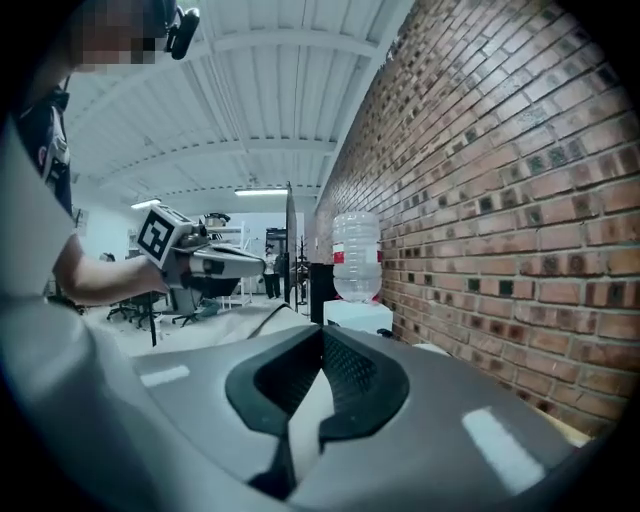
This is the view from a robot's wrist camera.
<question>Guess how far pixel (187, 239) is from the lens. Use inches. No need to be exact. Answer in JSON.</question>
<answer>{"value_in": 6}</answer>
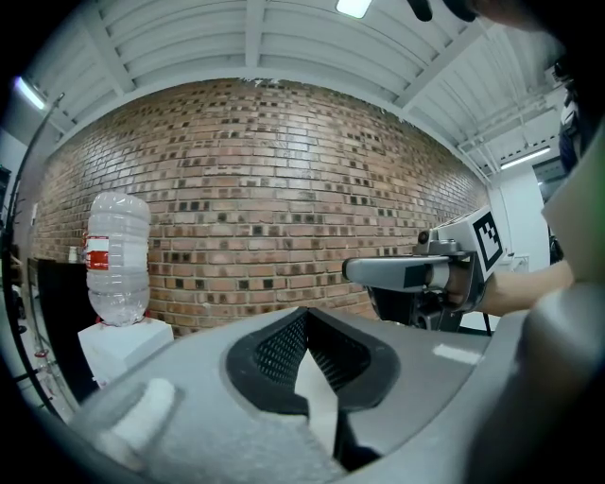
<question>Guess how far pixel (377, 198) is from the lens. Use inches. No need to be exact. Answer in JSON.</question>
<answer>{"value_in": 32}</answer>
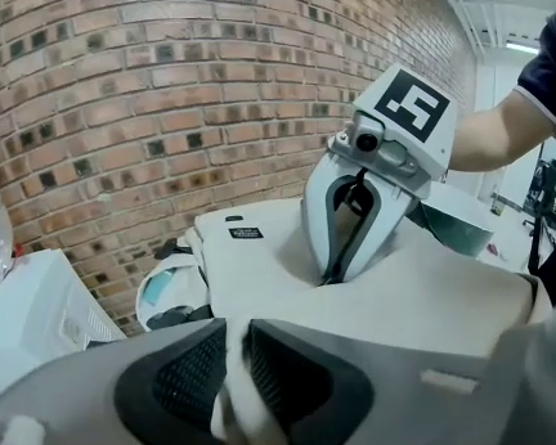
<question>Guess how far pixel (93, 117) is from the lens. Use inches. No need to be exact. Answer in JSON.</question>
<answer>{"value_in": 12}</answer>
